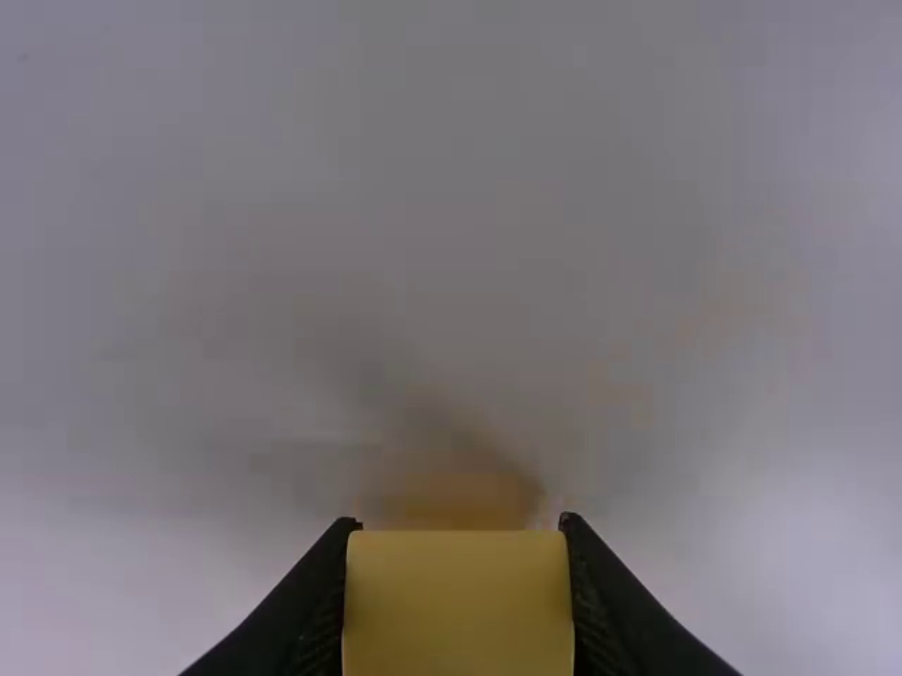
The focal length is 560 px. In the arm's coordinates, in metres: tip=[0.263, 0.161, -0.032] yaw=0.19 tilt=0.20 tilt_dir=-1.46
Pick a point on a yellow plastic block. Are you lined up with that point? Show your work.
Yellow plastic block: pixel (457, 607)
Spot straight below the gripper: (456, 546)
Error right in the image ≈ 0.000 m
Error up in the image ≈ 0.007 m, after correcting for the viewing angle (in raw pixels, the point is below the landing spot)
Image right, in the arm's axes = (cos(yaw), sin(yaw)) = (cos(0.19), sin(0.19)) = (0.982, 0.189)
Image up, in the arm's axes = (-sin(yaw), cos(yaw)) = (-0.189, 0.982)
Move = error right * image right + error up * image up = 0.000 * (0.982, 0.189) + 0.007 * (-0.189, 0.982) = (-0.001, 0.007) m
Target = tip + move = (0.263, 0.161) + (-0.001, 0.007) = (0.262, 0.168) m
Length of the move = sqrt((-0.001)^2 + 0.007^2) = 0.007 m
Lined up (within 0.02 m)? 0.007 < 0.02, so yes
